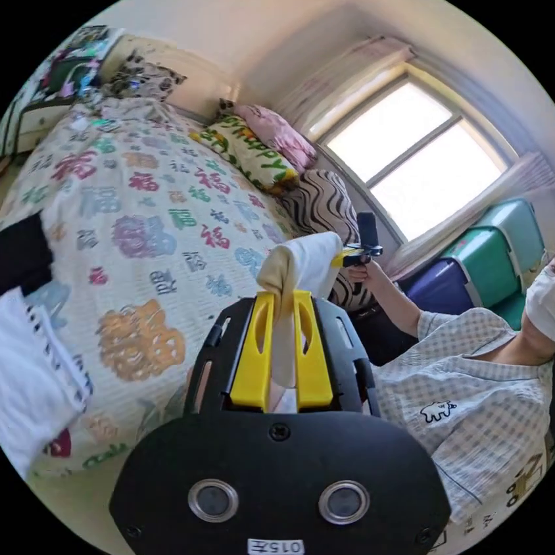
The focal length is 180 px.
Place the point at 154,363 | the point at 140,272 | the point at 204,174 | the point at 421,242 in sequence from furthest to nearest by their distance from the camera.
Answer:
the point at 421,242
the point at 204,174
the point at 140,272
the point at 154,363

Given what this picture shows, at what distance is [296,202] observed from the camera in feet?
5.367

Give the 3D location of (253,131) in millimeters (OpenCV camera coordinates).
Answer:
(-255, -1470, 1525)

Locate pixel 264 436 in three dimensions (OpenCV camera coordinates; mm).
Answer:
(-4, 47, 43)

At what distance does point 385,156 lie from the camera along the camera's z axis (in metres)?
1.600

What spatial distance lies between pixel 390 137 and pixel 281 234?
5.956ft

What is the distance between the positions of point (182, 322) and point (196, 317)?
0.045 meters

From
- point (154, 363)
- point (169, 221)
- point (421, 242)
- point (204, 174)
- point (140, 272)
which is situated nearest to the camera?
point (154, 363)

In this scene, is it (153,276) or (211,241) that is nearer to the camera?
(153,276)

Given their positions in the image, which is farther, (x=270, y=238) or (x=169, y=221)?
(x=270, y=238)

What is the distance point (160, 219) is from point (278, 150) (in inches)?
56.10

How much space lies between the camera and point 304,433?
4.3 centimetres

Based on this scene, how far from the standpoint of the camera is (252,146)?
1.468 meters

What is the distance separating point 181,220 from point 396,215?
1.983 m

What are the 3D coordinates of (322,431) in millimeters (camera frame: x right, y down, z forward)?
(13, 46, 43)

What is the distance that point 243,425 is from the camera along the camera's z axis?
0.149 ft

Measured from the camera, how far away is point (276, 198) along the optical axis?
5.516 feet

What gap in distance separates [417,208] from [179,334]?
7.331 ft

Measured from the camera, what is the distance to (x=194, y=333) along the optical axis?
46.5 cm

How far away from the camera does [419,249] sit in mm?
1297

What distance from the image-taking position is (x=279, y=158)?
1.494 meters

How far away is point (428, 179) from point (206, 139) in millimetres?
2222

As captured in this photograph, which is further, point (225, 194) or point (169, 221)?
point (225, 194)
